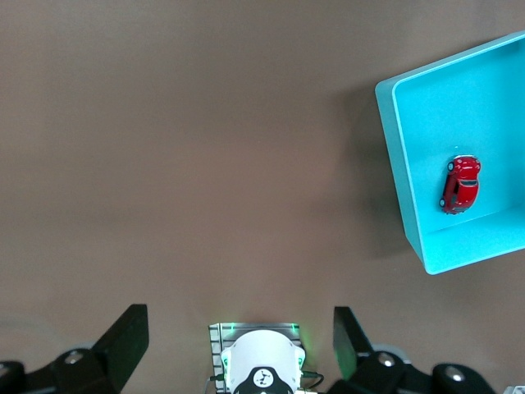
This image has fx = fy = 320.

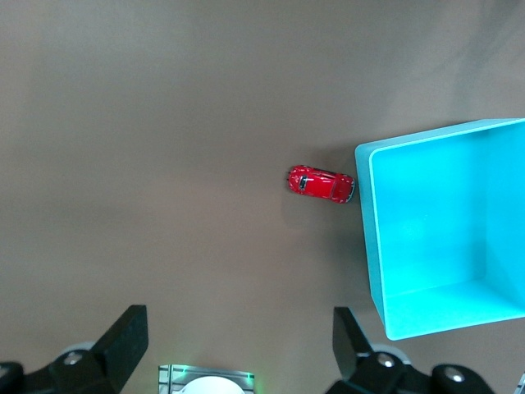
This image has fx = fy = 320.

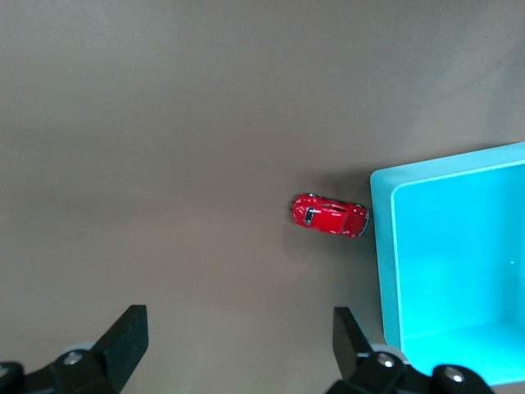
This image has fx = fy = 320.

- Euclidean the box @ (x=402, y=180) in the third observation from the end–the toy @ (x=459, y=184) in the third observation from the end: 4.8 in
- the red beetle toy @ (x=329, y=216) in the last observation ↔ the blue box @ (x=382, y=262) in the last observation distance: 4.2 in
